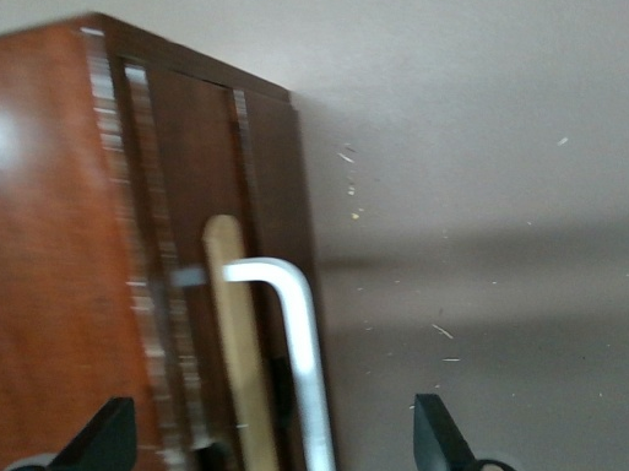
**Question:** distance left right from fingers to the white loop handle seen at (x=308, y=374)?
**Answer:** right: 0.5 in

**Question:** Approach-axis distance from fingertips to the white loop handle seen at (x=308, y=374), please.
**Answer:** around 1.4 in

